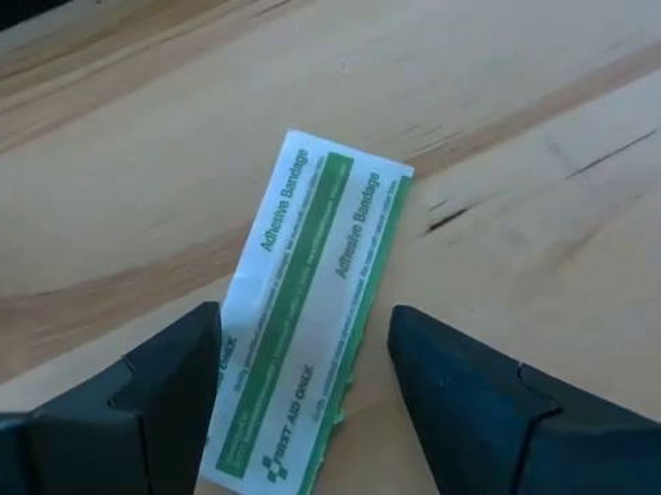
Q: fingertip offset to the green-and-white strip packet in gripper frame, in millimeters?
left 3 / up 10 / forward 2
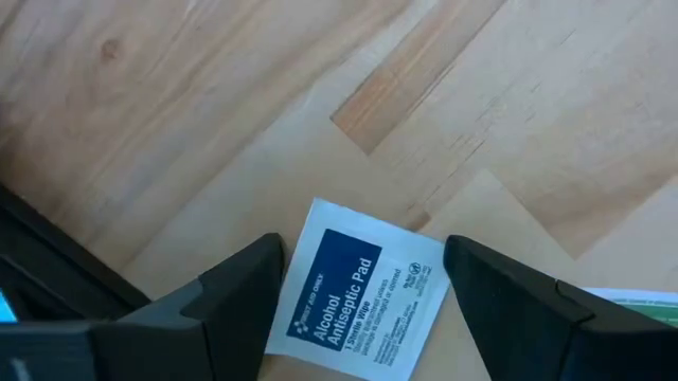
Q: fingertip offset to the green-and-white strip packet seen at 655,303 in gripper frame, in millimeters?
right 94 / down 17 / back 3
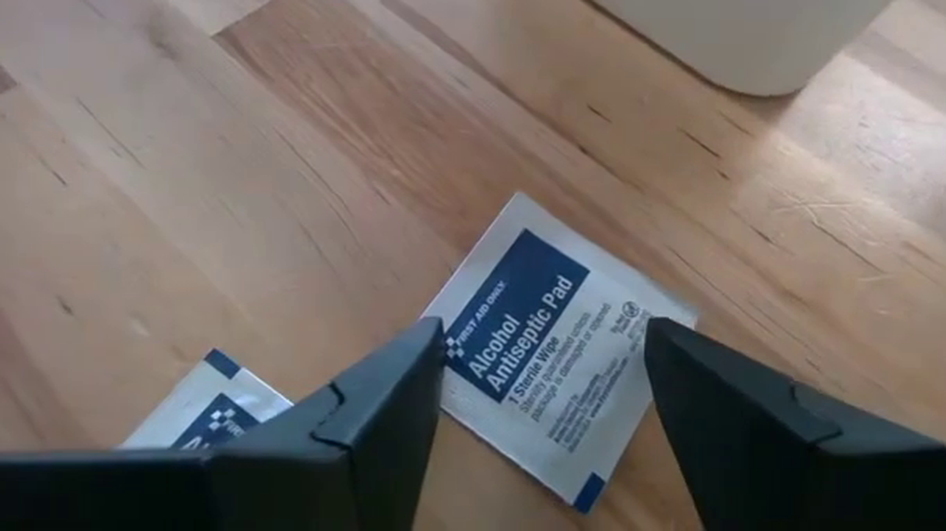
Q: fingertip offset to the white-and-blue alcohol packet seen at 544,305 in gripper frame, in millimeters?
left 1 / up 3 / forward 9
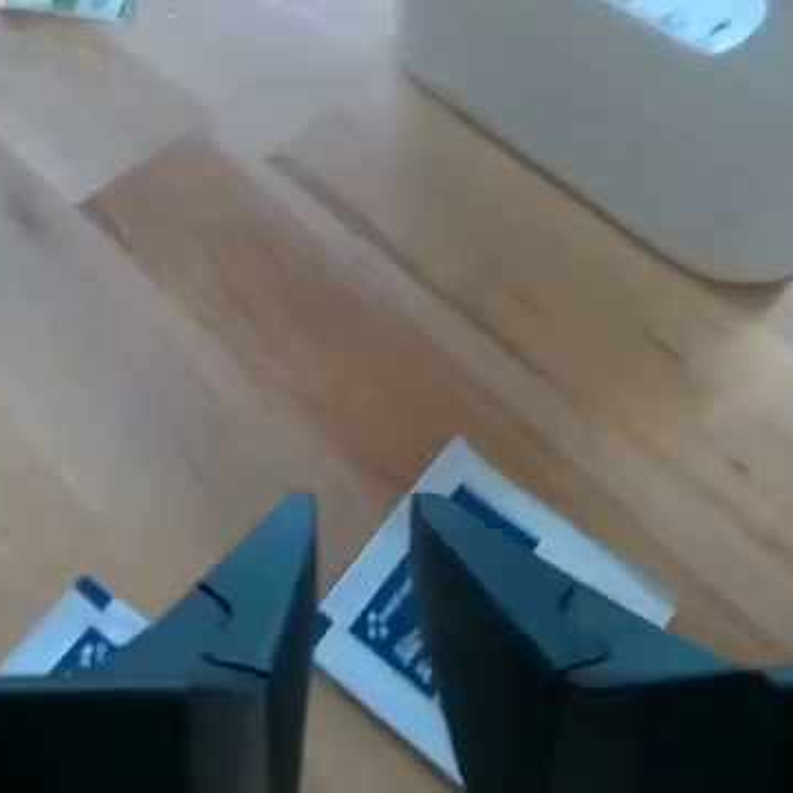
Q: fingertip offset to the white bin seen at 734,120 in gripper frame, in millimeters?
right 68 / up 58 / forward 44
